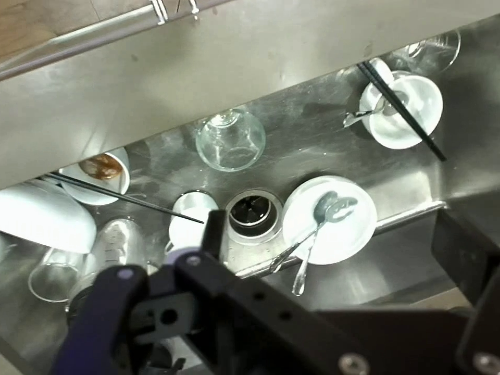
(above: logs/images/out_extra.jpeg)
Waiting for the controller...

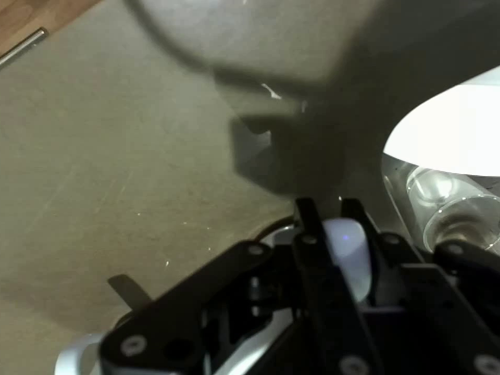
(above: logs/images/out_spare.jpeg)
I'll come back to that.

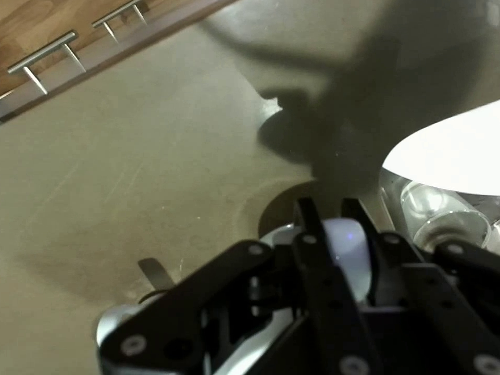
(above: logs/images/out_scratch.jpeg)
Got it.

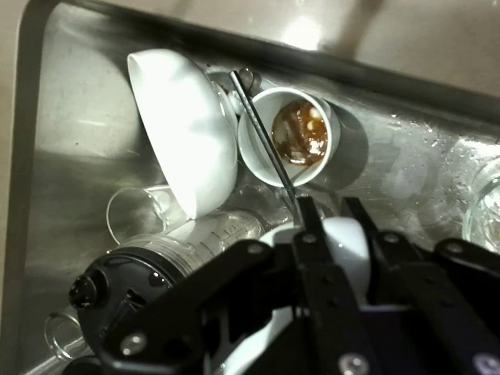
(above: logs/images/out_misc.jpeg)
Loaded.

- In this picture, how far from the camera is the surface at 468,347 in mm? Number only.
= 72
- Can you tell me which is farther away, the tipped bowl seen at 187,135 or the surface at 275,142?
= surface at 275,142
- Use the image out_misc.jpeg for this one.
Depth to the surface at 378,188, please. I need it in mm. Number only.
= 384
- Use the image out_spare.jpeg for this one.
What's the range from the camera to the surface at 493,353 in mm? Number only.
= 71
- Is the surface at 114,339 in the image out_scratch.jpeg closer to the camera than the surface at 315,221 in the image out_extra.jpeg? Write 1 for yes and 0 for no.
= 1
